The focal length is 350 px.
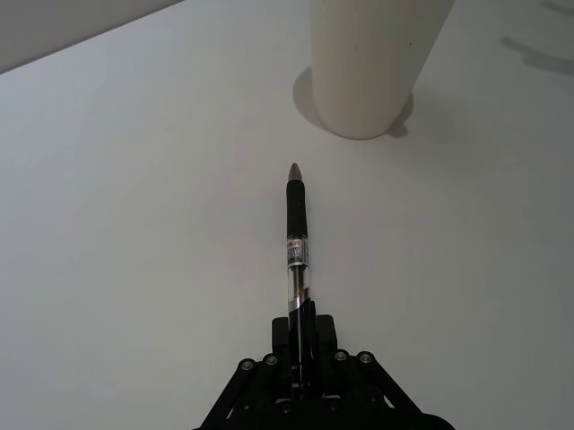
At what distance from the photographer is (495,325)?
0.18 m

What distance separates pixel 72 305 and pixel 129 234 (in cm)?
4.7

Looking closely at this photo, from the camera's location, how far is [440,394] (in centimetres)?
16.4

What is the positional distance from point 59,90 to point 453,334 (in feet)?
1.03

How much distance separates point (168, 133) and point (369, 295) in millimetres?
172

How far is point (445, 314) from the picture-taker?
0.18 meters

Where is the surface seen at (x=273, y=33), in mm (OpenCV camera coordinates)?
(-13, -158, 315)

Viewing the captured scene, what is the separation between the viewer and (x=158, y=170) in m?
0.23

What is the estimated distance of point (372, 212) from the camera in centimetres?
21.5

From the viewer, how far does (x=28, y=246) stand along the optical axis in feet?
0.65

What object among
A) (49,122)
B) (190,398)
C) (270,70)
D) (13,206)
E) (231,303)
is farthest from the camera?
(270,70)

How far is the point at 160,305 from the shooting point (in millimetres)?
183

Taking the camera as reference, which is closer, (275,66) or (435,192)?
(435,192)

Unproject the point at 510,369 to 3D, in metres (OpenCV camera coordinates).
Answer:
(0.108, 0.078, 0.170)

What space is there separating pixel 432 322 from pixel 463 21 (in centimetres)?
29.8

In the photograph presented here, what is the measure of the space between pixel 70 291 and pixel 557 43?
42.7 cm

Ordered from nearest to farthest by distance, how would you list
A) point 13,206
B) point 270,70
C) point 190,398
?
point 190,398, point 13,206, point 270,70

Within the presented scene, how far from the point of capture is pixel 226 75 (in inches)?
11.12

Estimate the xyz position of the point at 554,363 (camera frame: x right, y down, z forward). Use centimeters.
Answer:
(13.1, 7.5, 17.2)

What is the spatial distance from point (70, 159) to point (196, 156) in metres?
0.08

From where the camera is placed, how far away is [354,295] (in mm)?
187

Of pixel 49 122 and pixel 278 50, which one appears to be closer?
pixel 49 122

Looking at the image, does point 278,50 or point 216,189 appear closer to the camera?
point 216,189
